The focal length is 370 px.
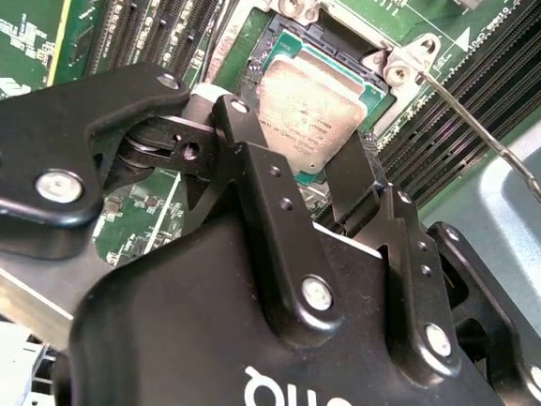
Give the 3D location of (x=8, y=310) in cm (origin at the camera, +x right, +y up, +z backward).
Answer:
(-4.4, -1.8, -6.2)

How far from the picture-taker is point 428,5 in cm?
12.2

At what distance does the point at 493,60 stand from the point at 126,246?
194 mm

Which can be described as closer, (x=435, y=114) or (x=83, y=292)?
(x=83, y=292)

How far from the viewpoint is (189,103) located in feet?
0.38

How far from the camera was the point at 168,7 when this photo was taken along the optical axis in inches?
4.85

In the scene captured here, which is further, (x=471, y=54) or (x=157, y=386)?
(x=471, y=54)

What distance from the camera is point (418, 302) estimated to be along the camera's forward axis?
0.08 meters

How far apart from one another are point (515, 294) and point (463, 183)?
0.190ft

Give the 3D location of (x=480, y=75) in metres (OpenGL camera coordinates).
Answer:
(0.079, 0.048, -0.137)

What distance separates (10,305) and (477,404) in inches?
3.57

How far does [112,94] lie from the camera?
3.48 inches

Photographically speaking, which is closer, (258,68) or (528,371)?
(528,371)

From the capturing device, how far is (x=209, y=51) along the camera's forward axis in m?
0.13

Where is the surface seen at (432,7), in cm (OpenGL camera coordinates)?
(5.5, 6.6, -12.3)

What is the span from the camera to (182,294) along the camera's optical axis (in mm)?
62

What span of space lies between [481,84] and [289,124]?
0.08 m

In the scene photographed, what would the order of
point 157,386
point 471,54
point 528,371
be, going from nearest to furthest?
point 157,386 → point 528,371 → point 471,54

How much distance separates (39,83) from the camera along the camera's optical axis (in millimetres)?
144

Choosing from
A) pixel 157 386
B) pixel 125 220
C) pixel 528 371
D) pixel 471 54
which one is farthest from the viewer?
pixel 125 220

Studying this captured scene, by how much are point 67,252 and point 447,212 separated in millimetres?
165

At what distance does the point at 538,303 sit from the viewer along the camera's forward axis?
0.415 feet

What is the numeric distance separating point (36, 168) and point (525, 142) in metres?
0.18
